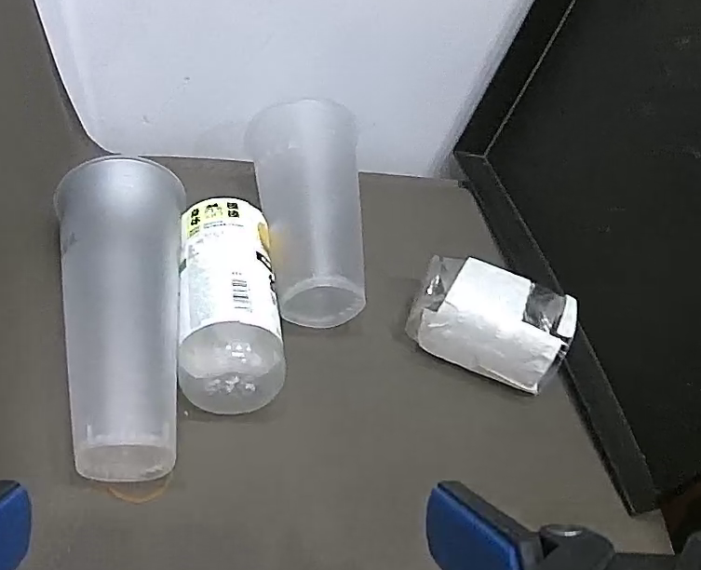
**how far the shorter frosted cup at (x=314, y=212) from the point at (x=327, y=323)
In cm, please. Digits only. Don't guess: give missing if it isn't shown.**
7.3

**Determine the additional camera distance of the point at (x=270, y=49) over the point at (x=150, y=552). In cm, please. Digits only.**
20.9

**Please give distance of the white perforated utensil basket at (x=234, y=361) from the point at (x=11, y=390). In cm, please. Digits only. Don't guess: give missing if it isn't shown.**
missing

